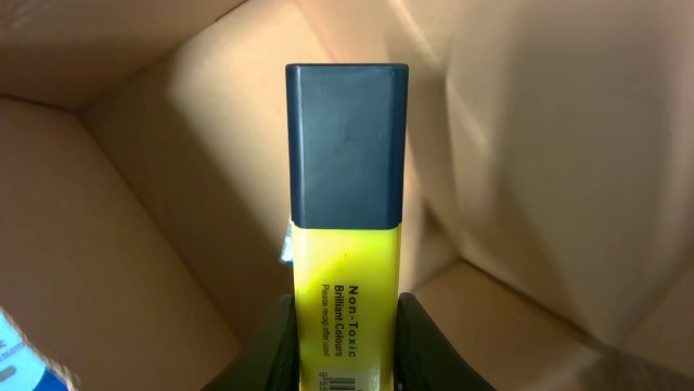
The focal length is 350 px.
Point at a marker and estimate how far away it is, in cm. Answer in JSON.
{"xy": [348, 97], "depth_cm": 6.4}
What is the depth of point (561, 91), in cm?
10.1
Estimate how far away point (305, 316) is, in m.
0.08
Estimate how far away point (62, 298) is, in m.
0.11
